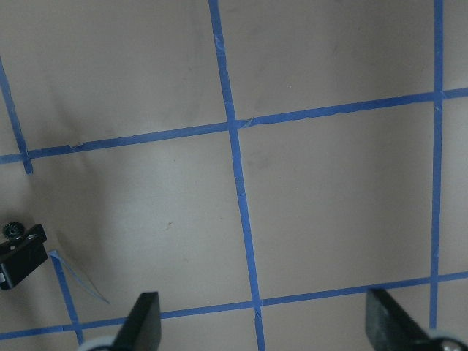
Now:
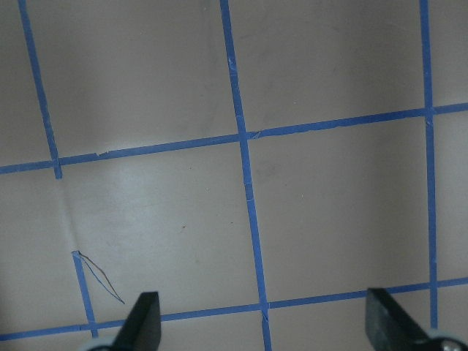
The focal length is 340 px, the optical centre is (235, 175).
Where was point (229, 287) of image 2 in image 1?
[219, 285]
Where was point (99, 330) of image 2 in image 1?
[83, 331]
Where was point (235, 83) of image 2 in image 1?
[222, 65]
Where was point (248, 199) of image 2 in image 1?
[239, 194]
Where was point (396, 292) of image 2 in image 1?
[395, 288]
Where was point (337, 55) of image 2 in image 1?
[338, 32]
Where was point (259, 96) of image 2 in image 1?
[250, 79]
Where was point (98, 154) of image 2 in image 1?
[71, 146]
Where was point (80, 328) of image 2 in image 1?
[63, 329]
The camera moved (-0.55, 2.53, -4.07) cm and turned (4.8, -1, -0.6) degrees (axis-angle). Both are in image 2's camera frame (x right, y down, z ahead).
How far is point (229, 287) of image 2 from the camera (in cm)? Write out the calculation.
In image 1: (219, 285)
Lens distortion: small
Without the rotation = (219, 285) rotated by (-4.8, 1, 0.6) degrees = (223, 317)
Disparity in y = 317 - 287 = 30 px
Pixels from centre = 317 - 175 = 142 px
Depth = (focal length * move down - pixels from centre * move ahead) / disparity = (340 * 2.53 - 142 * (-4.07)) / 30 = (860.2 - (-577.94)) / 30 = 1438.14 / 30 = 47.9 cm
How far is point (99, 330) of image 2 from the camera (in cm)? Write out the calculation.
In image 1: (83, 331)
Lens distortion: small
Without the rotation = (83, 331) rotated by (-4.8, 1, 0.6) degrees = (82, 364)
Disparity in y = 364 - 330 = 34 px
Pixels from centre = 364 - 175 = 189 px
Depth = (focal length * move down - pixels from centre * move ahead) / disparity = (340 * 2.53 - 189 * (-4.07)) / 34 = (860.2 - (-769.23)) / 34 = 1629.43 / 34 = 47.9 cm
